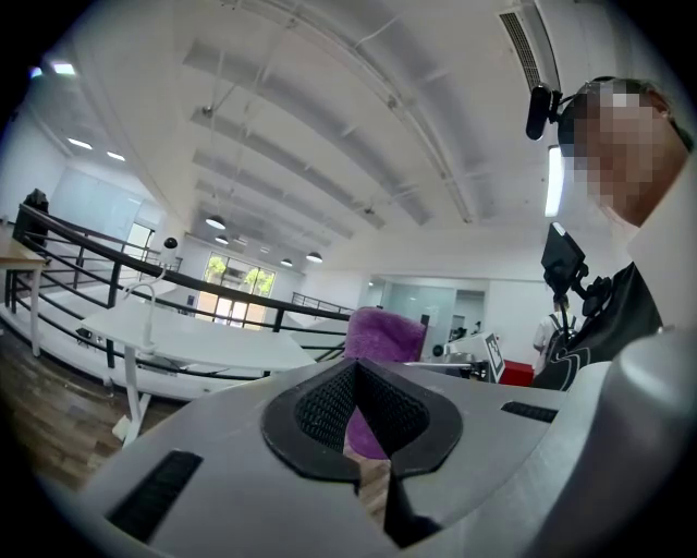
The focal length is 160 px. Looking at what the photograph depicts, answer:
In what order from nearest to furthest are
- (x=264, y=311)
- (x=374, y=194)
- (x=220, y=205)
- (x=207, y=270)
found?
(x=374, y=194), (x=220, y=205), (x=207, y=270), (x=264, y=311)

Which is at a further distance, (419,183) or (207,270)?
(207,270)

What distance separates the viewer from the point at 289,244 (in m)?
7.780

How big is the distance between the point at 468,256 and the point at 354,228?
406.8 cm

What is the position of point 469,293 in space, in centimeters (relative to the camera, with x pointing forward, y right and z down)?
(479.3, 380.4, 53.1)

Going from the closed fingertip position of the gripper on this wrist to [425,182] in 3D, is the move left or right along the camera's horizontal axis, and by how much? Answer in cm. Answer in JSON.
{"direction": "right", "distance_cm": 143.9}

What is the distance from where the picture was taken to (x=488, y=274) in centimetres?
292.3

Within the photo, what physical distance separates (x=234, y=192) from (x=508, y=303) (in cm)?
796.3

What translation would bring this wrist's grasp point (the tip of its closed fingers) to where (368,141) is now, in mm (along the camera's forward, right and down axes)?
(2268, 234, -2430)

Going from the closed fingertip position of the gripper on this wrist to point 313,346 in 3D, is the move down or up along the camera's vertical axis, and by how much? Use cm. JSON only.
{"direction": "down", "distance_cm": 149.6}

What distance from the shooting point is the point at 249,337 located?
1042mm

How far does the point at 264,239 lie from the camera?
7.039m

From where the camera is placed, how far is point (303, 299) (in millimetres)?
8061

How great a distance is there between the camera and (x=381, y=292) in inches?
268.32

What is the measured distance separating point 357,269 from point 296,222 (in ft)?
9.926

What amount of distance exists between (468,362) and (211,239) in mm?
8904

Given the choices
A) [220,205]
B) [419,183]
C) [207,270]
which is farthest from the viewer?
[207,270]

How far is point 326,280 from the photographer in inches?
297.14

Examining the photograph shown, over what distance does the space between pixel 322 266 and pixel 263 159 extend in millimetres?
5232

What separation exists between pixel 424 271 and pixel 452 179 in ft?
7.853

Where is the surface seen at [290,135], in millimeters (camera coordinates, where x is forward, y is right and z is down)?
(2549, -1279, -2825)

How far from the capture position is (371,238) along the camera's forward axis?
5.866 m

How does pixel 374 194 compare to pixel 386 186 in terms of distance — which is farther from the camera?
pixel 374 194

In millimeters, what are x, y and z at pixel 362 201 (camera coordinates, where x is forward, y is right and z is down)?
(4395, 210, -2163)

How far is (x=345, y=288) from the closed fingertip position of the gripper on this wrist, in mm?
6336

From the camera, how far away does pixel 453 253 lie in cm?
362.4

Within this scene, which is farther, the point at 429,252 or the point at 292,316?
the point at 292,316
